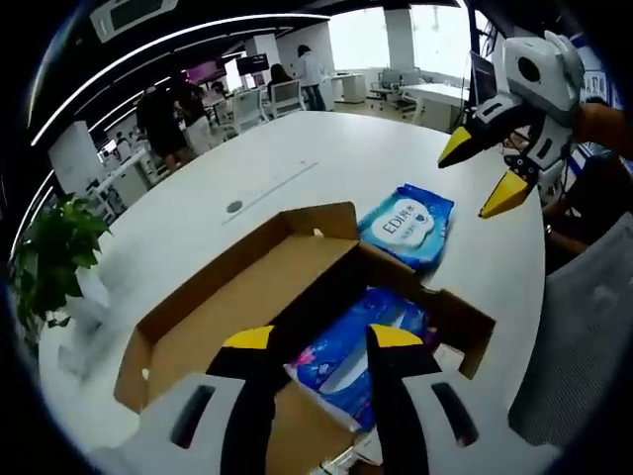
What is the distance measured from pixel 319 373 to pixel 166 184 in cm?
87.4

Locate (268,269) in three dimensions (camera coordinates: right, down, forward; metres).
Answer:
(-0.068, 0.042, 0.252)

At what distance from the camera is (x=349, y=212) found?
205 mm

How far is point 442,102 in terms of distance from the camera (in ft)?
4.813

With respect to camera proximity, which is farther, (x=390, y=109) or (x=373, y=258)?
(x=390, y=109)

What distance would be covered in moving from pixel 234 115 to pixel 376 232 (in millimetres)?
2486

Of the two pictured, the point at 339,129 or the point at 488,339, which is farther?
the point at 339,129

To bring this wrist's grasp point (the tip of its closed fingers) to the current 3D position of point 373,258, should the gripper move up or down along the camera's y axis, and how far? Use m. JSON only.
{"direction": "up", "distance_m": 0.029}

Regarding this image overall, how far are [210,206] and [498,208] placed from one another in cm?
53.9

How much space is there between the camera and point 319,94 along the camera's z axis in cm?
314.4

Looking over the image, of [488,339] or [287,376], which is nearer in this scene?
[488,339]

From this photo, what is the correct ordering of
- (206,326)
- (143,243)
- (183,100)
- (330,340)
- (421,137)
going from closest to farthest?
(330,340), (206,326), (143,243), (421,137), (183,100)

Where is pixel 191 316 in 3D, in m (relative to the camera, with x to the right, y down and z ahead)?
(-0.184, 0.112, 0.234)

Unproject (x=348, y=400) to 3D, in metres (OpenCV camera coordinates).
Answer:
(0.020, 0.132, 0.129)

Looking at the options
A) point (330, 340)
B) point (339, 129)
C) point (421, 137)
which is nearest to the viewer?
point (330, 340)

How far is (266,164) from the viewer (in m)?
0.561

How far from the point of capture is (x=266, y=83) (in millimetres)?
2970

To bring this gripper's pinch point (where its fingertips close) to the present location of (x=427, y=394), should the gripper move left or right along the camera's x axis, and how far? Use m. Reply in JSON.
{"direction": "right", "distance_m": 0.039}

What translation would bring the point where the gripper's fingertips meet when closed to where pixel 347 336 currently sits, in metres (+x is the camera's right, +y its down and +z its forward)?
(0.025, 0.043, 0.052)

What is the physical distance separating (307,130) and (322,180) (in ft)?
1.340

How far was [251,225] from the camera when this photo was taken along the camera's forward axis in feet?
1.250

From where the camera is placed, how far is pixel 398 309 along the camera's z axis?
181 millimetres

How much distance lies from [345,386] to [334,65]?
6139 millimetres

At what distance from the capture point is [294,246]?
0.276 meters

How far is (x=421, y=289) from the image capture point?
6.55 inches

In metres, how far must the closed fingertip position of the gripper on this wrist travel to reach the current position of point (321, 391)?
0.079

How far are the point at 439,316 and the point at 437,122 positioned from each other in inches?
117.86
